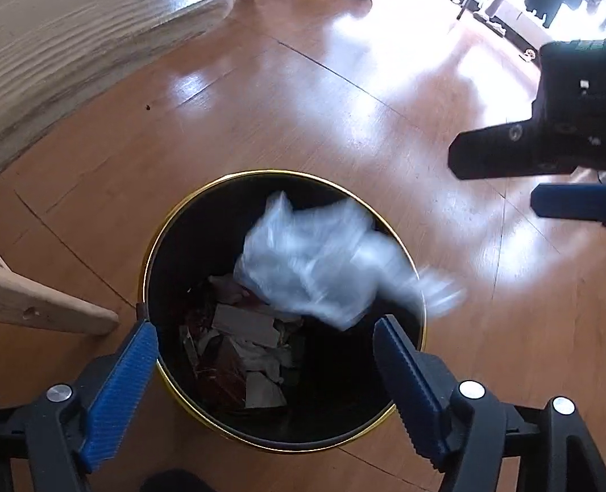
Q: I want to know how far pixel (424, 475) is from the camera.
A: About 506 millimetres.
Q: Camera-to-pixel (318, 390) range?
A: About 447 millimetres.
Q: Along the viewing direction, how far away is pixel (423, 57)?
A: About 1266 millimetres.
Q: Find the distance between pixel (87, 122) and the camera.
A: About 591 millimetres.
Q: Check whether the distance from the camera to pixel (147, 150) is below 310 millimetres. Reply YES or NO.
A: NO.
Q: Roughly how far is pixel (424, 475) from pixel (423, 57) in the actual scene?
A: About 1450 millimetres.
